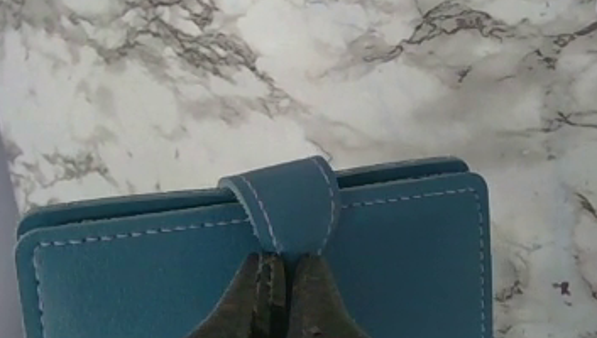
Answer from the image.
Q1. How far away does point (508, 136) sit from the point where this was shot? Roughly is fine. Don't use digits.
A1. twenty-six centimetres

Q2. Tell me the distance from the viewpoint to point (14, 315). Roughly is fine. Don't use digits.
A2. seventy centimetres

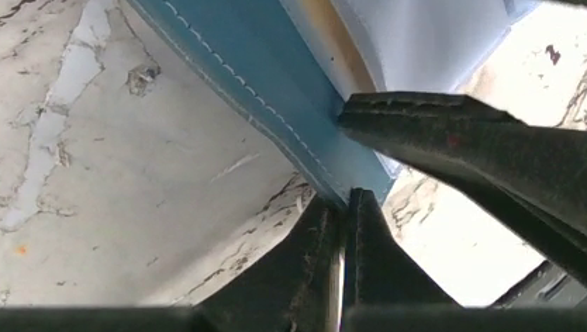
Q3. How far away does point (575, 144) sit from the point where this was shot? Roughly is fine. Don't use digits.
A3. eight centimetres

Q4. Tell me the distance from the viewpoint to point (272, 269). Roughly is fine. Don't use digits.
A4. nine centimetres

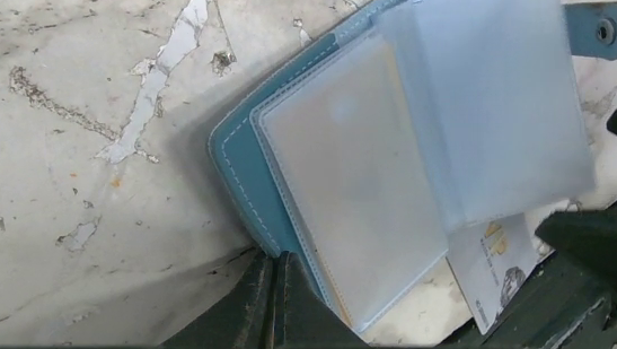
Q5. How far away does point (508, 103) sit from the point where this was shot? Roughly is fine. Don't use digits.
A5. nineteen centimetres

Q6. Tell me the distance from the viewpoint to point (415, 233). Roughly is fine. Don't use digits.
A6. eighteen centimetres

